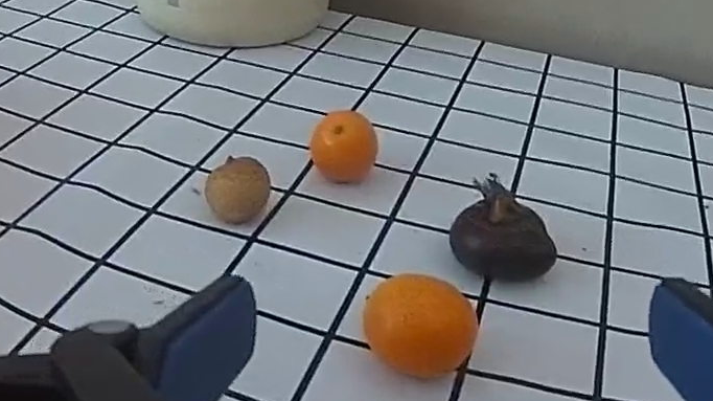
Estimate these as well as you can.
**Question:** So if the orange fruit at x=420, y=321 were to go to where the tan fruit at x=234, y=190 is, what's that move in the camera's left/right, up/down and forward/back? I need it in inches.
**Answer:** left 3.1; up 1.3; forward 2.6

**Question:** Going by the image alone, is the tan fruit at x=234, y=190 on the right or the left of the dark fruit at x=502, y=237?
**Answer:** left

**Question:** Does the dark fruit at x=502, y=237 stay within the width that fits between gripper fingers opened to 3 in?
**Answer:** Yes

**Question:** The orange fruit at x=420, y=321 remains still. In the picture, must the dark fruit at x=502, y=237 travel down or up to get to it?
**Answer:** down

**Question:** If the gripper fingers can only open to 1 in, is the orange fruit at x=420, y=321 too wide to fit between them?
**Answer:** Yes

